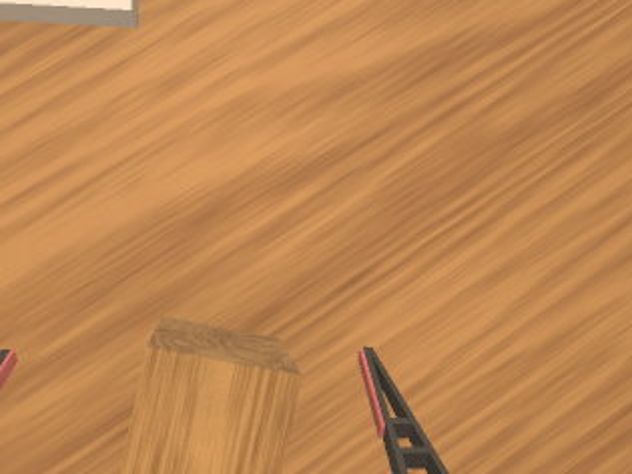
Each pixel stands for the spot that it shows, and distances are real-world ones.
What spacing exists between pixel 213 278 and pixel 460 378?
0.336ft

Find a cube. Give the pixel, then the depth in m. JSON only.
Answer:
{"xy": [209, 424], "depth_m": 0.133}

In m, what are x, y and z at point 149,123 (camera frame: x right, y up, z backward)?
(-0.060, 0.040, -0.169)

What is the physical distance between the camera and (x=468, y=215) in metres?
0.195

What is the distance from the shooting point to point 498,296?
0.653 ft

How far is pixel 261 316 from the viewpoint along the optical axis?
0.179 metres

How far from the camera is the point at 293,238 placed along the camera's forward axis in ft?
0.594

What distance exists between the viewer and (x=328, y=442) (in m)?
0.186

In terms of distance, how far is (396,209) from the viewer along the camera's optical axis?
189 mm

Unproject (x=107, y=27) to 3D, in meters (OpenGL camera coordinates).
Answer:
(-0.074, 0.074, -0.164)

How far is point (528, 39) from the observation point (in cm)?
19.8

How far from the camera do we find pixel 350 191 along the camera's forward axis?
18.5 centimetres
